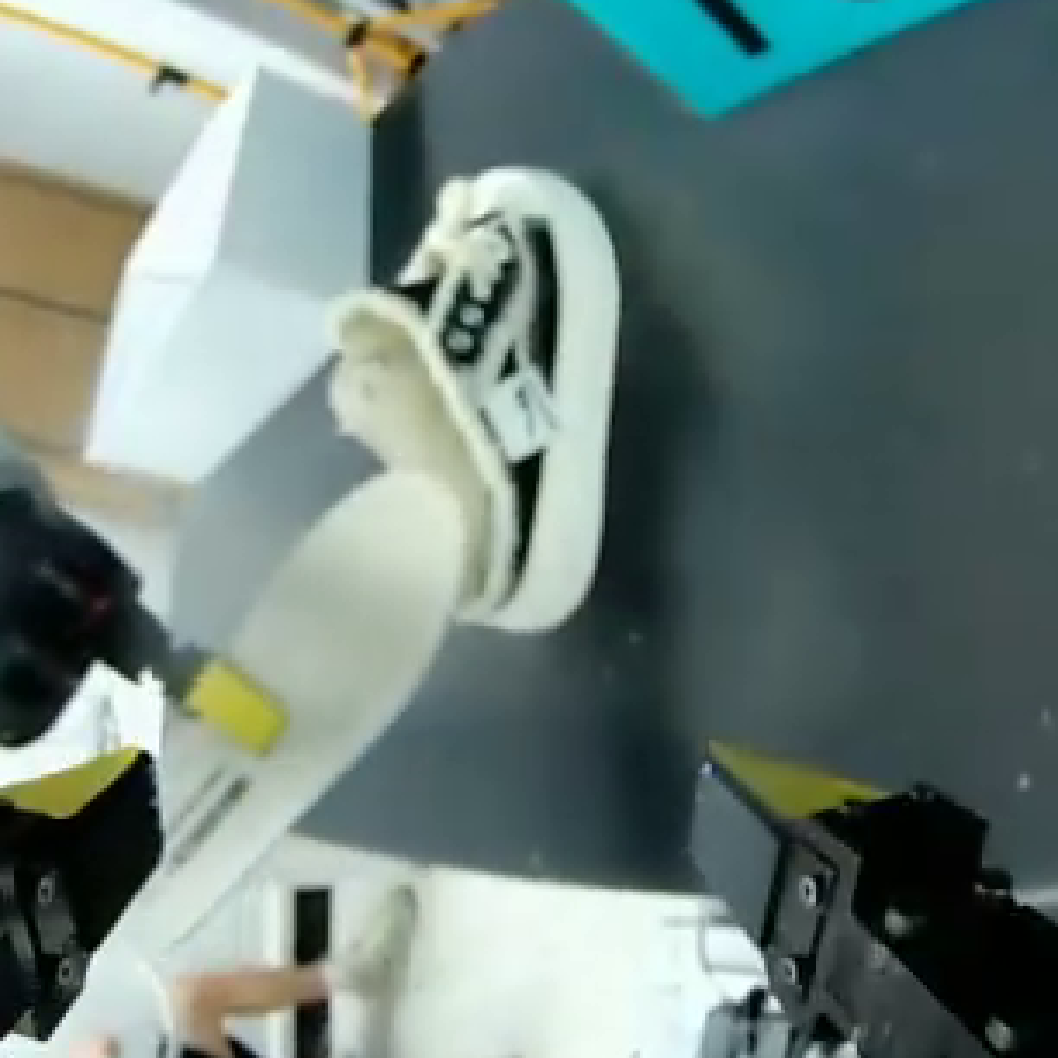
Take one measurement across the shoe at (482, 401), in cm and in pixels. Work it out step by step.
True size ≈ 13.8 cm
Edge pixels: (333, 401), (610, 401)
Size in the image = 610 − 333 = 277 px
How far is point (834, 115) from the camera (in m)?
0.27
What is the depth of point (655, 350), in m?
0.34
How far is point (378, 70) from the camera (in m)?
2.12
